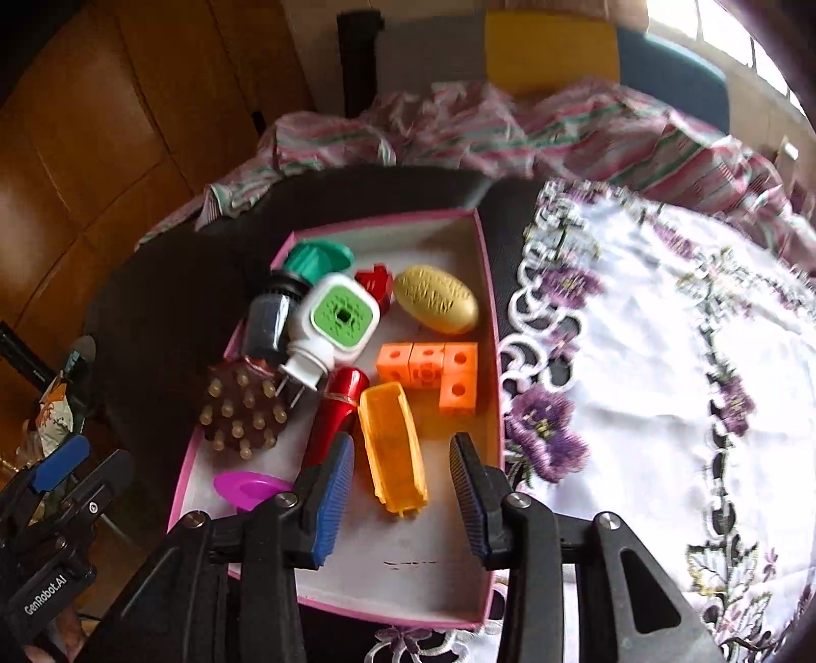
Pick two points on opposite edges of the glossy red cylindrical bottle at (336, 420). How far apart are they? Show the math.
Real size ≈ 2.3 cm
Endpoints: (316, 413), (353, 426)
Size in the image = √((353 - 316)² + (426 - 413)²) = 39 px
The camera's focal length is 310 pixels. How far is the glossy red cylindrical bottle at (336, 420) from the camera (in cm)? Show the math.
Depth = focal length · real size / size in the image = 310 · 2.3 / 39 = 18.3 cm
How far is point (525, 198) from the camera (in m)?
0.319
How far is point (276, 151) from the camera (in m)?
0.541
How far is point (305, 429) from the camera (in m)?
0.194
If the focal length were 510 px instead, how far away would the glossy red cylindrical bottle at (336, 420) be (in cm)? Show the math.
Depth = focal length · real size / size in the image = 510 · 2.3 / 39 = 30.1 cm
